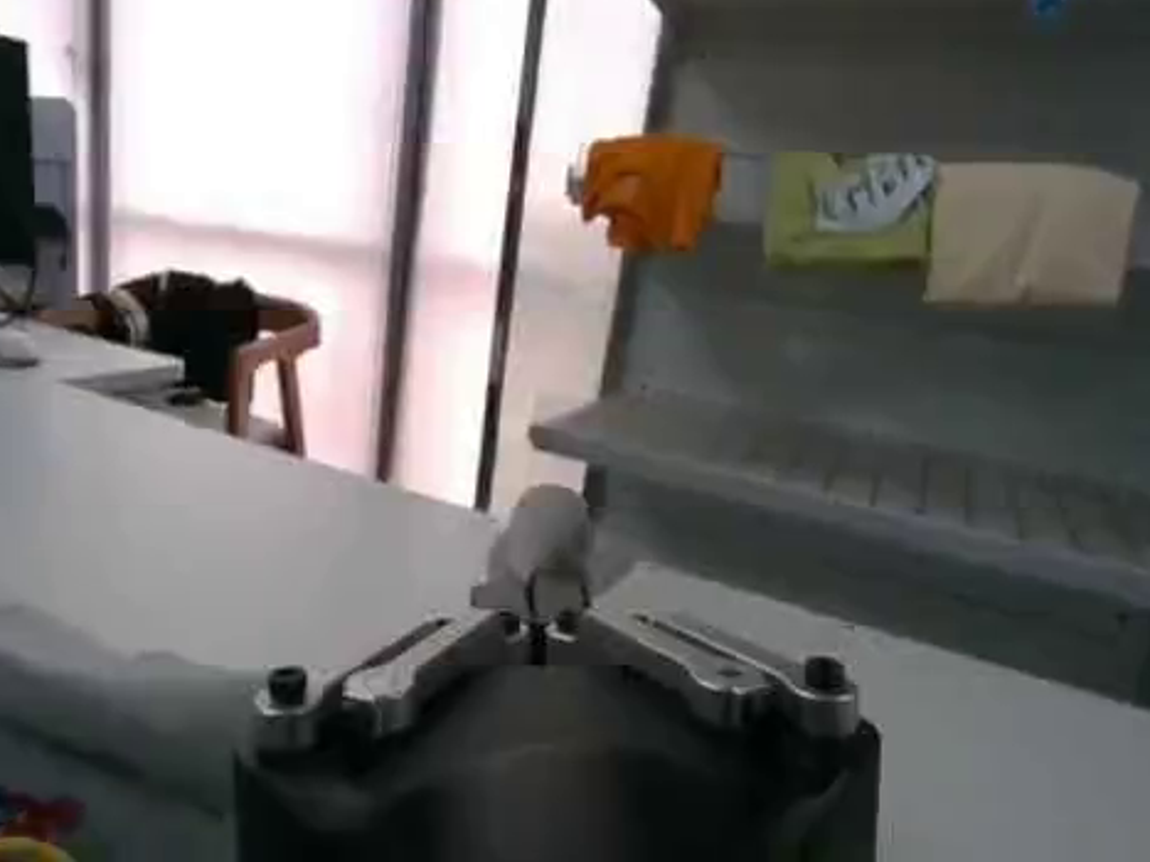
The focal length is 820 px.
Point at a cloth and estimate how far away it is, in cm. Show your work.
Position in the image: (1033, 220)
Edges: (1030, 303), (1035, 166)
Apparent span = sqrt((1035 - 1030)^2 + (303 - 166)^2) = 137 px
True span ≈ 15.2 cm
Depth = focal length * true span / apparent span = 820 * 15.2 / 137 = 91.0 cm
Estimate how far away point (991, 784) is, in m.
0.388
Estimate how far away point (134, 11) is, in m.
2.394
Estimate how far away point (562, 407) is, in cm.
132.0
